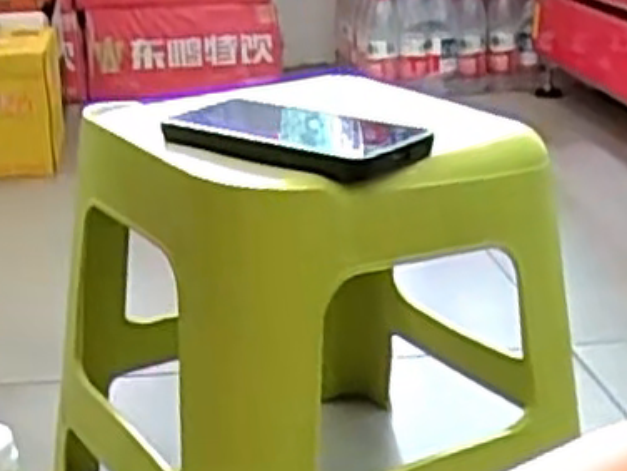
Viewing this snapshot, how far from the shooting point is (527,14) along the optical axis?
2.106 meters

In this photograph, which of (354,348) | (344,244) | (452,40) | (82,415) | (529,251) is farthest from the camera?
(452,40)

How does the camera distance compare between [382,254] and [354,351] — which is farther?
[354,351]

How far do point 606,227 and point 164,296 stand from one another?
0.730m

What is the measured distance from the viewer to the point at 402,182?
24.60 inches

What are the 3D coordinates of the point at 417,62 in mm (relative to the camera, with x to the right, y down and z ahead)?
(196, -326, 2051)

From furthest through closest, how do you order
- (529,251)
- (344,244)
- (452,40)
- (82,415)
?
(452,40) > (82,415) > (529,251) > (344,244)

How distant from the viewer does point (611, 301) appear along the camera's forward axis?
1202 millimetres

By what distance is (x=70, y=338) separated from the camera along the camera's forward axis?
0.768 metres

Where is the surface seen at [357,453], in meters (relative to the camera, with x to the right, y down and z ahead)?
(0.039, 0.194, 0.974)

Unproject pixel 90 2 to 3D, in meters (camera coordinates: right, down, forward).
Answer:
(-0.392, -0.409, 1.880)

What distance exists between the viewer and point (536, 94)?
2133mm

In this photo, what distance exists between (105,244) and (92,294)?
58mm

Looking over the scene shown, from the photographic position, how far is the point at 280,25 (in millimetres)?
2064

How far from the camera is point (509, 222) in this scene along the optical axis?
2.188ft

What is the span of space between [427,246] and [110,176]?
0.203 metres

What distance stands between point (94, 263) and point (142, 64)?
1.264m

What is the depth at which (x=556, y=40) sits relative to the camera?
2.122 m

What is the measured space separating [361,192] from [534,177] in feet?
0.409

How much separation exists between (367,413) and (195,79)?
45.70 inches

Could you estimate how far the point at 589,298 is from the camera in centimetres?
118.7

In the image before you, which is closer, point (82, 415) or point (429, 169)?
point (429, 169)
